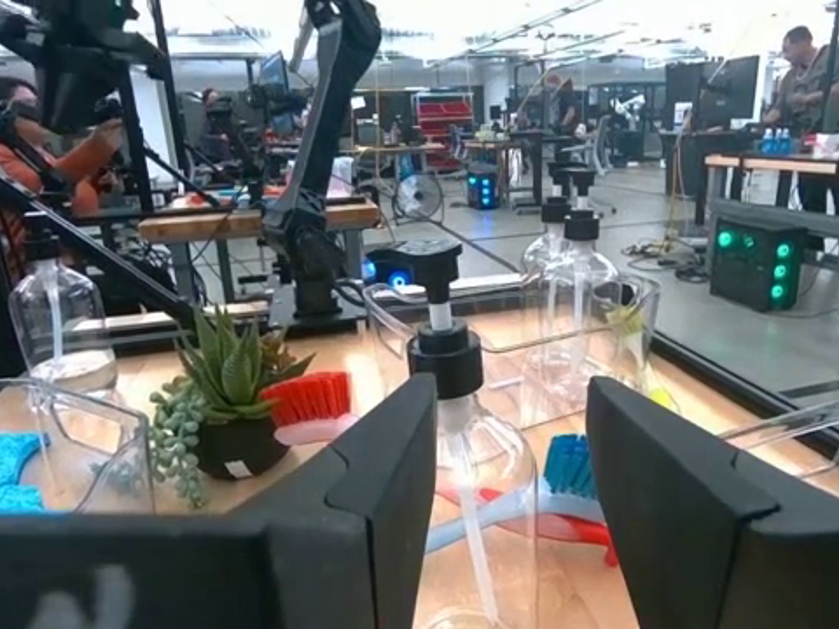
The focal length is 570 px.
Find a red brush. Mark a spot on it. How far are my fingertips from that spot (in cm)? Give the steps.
Where the fingertips would meet: pixel (510, 409), depth ≈ 10.9 cm
Red brush: pixel (312, 416), depth ≈ 39.4 cm
Ahead = object depth − fingertip depth = 39.4 − 10.9 = 28.5 cm
Right of the fingertips ≈ -11.0 cm
Down from the fingertips ≈ 5.3 cm
Distance = √(ahead² + right² + down²) = √(28.5² + (-11.0)² + 5.3²) = 31.0 cm
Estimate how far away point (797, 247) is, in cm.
325.4
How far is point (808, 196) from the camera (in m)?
3.389
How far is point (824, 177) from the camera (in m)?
3.176
